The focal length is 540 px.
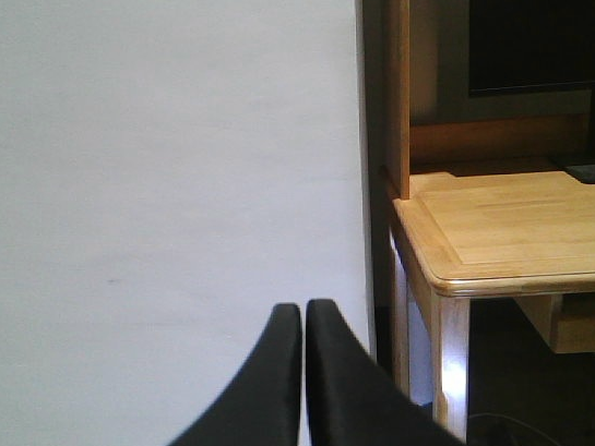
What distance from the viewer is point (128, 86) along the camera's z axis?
2.434ft

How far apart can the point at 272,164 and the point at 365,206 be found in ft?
0.478

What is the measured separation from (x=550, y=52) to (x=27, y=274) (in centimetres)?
91.1

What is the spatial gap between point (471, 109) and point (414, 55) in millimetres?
163

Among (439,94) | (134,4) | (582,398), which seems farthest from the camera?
(582,398)

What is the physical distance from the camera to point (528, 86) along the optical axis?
35.54 inches

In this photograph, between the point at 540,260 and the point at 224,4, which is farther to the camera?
the point at 224,4

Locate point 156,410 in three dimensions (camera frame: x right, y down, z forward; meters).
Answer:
(-0.236, 0.314, 0.927)

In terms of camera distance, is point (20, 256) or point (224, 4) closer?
point (224, 4)

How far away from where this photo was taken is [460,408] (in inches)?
27.89

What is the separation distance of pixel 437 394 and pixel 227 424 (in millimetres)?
678

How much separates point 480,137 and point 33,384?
3.027 ft

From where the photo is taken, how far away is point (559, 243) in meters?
0.687

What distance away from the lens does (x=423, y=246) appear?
73.2 cm

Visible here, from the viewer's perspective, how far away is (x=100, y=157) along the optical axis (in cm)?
79.5

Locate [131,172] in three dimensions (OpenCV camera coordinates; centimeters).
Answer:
(-24.5, -7.5, 80.3)

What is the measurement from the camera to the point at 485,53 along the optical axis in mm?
881

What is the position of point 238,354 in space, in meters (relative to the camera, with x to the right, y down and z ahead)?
(-0.097, 0.217, 0.902)

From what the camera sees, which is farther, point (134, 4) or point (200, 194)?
point (200, 194)

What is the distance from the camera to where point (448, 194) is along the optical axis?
0.900 meters

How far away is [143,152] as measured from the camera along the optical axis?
0.788 meters

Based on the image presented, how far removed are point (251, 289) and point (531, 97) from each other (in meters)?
0.676

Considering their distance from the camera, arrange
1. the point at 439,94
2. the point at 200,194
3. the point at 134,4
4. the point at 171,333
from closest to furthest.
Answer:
1. the point at 134,4
2. the point at 200,194
3. the point at 171,333
4. the point at 439,94
